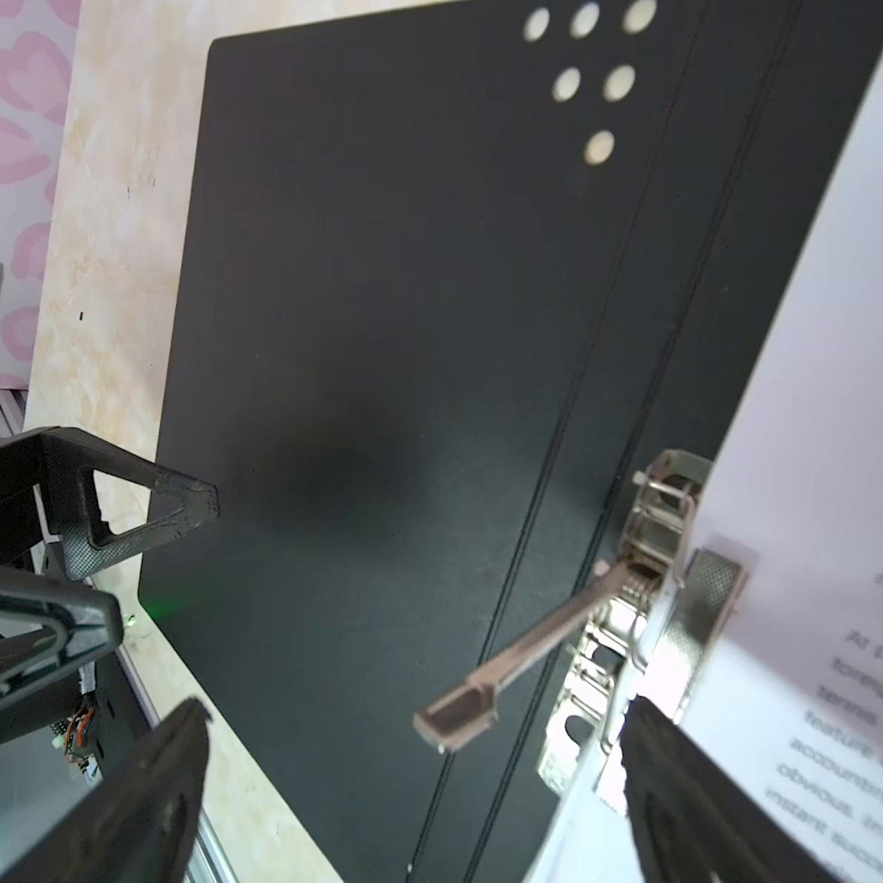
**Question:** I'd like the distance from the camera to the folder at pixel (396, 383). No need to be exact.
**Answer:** 18 cm

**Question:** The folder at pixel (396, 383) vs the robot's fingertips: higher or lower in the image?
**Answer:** higher

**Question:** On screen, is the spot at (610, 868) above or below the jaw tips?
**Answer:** below

